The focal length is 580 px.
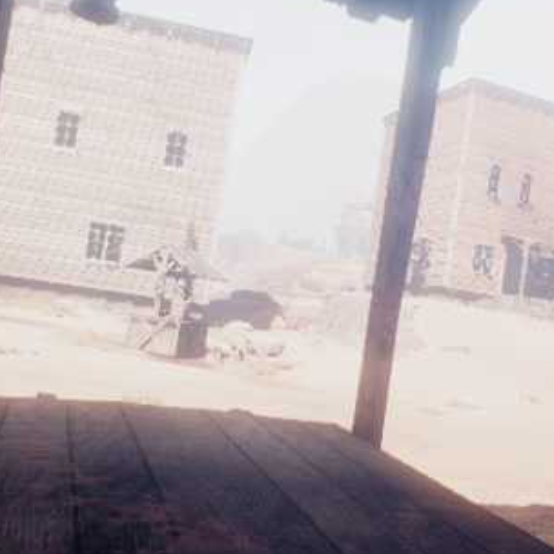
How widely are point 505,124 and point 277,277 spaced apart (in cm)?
3324

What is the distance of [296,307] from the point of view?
26.3 metres

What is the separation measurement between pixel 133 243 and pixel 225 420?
63.7 ft

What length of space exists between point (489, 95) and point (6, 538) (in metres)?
31.6

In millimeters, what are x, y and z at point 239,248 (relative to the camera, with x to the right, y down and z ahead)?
(-4501, -3307, 68164)

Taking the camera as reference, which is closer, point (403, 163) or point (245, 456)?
point (245, 456)

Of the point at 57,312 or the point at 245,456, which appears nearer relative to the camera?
the point at 245,456

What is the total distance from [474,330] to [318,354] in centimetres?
538

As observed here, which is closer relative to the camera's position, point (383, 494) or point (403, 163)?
point (383, 494)

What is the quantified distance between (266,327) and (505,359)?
12.3 m

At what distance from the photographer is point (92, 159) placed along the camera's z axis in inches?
837

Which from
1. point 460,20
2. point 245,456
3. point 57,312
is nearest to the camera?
point 245,456

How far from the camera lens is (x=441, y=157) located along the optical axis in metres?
30.4

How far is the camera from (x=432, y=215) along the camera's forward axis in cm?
3041

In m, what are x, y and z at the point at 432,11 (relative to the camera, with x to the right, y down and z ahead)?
(0.82, -1.41, 3.14)

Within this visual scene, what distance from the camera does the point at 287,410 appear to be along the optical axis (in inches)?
326

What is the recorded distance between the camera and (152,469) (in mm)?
1985

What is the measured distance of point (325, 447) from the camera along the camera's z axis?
8.96 feet

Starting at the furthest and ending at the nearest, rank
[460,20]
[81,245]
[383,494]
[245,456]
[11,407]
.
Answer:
[81,245]
[460,20]
[11,407]
[245,456]
[383,494]

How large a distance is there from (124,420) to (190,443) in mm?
381

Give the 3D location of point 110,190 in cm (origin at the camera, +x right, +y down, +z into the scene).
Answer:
(-622, -321, 2136)

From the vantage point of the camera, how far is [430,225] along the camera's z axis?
30.5 metres

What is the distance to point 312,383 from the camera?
1222 centimetres
